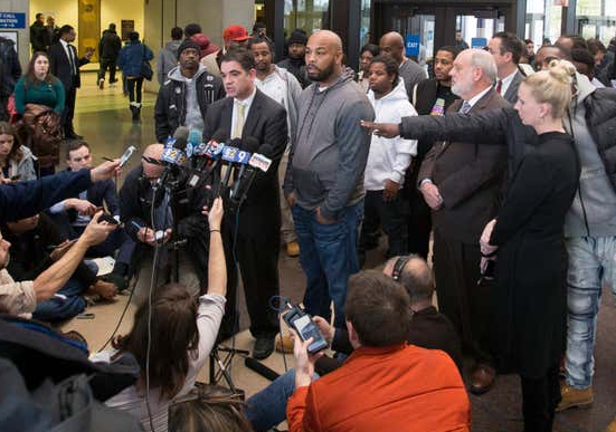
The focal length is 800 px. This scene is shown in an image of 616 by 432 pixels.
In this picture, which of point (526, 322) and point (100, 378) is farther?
point (526, 322)

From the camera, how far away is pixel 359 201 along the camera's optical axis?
445 cm

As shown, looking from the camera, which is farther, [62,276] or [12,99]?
[12,99]

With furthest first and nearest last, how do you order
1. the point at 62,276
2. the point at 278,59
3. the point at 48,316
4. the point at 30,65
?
the point at 278,59, the point at 30,65, the point at 48,316, the point at 62,276

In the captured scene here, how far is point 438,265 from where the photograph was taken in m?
4.32

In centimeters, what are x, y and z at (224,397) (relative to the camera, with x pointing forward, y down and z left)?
(252, 57, 26)

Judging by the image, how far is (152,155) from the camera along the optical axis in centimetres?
411

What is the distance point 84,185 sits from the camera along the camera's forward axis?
360 cm

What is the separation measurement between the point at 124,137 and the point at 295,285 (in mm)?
7224

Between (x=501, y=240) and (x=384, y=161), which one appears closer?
(x=501, y=240)

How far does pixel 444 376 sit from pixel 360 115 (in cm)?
213

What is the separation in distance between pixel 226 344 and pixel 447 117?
6.15 feet

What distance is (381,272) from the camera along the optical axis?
2.80m

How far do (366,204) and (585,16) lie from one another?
6.17 m

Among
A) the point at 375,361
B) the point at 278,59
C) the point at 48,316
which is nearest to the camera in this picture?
the point at 375,361

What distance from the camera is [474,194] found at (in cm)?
405

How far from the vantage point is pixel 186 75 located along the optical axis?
6.34 meters

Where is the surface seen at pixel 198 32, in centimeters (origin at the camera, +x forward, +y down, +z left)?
(955, -219, 131)

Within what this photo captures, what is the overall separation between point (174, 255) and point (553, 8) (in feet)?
27.1

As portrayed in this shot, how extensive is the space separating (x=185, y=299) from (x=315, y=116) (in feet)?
5.92

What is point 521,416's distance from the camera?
3.94 m

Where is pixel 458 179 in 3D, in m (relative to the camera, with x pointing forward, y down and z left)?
(4.04, -0.19, -0.76)

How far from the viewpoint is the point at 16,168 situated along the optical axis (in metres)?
5.69
